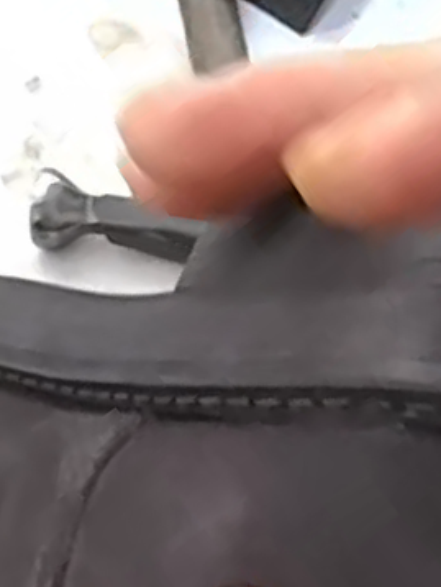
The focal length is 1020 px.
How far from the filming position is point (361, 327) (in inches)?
5.33

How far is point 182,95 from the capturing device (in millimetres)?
135

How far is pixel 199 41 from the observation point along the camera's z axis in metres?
0.41

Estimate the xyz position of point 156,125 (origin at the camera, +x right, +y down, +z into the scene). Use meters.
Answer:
(-0.009, -0.022, 0.136)

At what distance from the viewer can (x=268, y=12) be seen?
428 mm

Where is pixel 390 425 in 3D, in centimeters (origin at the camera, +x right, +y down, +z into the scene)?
(2.2, 1.7, 12.9)

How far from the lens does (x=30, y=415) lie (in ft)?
0.62

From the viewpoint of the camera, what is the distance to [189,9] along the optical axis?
1.356ft

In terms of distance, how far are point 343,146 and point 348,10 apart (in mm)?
340

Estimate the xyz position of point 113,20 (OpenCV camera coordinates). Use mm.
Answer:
(-44, -114, 426)

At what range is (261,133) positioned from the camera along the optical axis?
5.32 inches

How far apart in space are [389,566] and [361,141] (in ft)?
0.16

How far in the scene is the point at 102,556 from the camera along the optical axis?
0.494 feet

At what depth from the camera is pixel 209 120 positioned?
135mm
